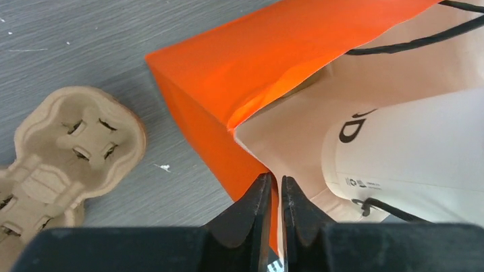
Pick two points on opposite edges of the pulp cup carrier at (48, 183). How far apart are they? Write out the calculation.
Real size: about 9.4 cm
Endpoints: (15, 152), (83, 216)
Size in the image = sqrt((83 - 15)^2 + (216 - 152)^2) = 93 px
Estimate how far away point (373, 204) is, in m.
0.183
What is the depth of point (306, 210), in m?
0.093
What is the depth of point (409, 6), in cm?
16.0
